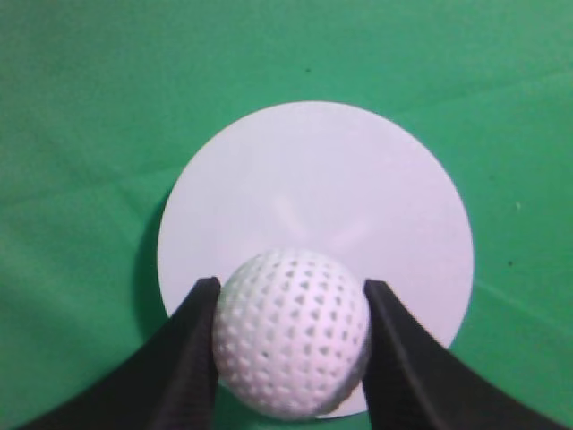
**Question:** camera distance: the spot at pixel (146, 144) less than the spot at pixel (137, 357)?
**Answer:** Nope.

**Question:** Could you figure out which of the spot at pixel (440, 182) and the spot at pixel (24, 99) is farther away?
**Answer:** spot at pixel (24, 99)

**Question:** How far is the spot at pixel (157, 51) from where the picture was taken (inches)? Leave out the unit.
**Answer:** 7.6

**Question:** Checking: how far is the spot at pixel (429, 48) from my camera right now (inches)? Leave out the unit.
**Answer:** 6.9

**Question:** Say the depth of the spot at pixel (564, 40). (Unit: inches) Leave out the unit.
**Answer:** 6.6

